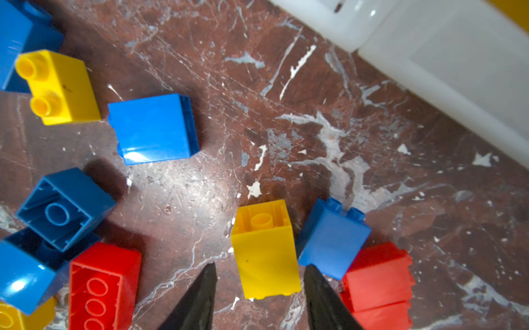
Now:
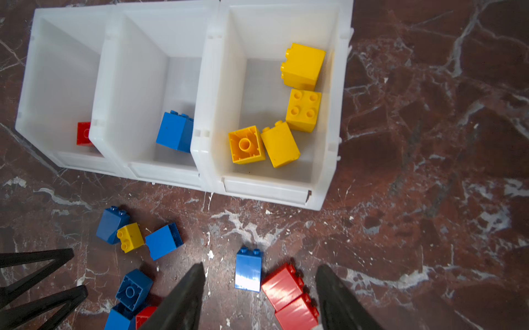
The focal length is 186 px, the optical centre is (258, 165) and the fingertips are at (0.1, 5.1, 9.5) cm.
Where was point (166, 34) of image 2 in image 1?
out of view
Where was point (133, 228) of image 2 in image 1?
[72, 70]
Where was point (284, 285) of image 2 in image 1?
[388, 281]
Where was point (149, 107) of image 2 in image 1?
out of view
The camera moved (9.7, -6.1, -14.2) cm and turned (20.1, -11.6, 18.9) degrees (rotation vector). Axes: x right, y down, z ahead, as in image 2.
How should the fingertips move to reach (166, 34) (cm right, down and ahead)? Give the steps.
In image 1: out of view, so can't triangulate
Depth by eye ≈ 22.5 cm
Right of the camera ≈ -11.2 cm
Down from the camera ≈ -14.8 cm
Offset = (right, down, depth) - fingertips = (-11.2, -14.8, 22.5) - (0.1, 5.1, 9.5) = (-11.3, -19.9, 13.0) cm
If I closed now, would that point be between the fingertips? no
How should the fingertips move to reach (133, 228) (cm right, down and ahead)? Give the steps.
In image 1: (72, 70)
Lens distortion: small, but non-square pixels can throw off triangulation
Depth by eye ≈ 26.4 cm
Right of the camera ≈ -17.8 cm
Down from the camera ≈ 8.4 cm
Offset = (right, down, depth) - fingertips = (-17.8, 8.4, 26.4) - (0.1, 5.1, 9.5) = (-17.9, 3.3, 16.9) cm
If I closed now, would that point be between the fingertips? no
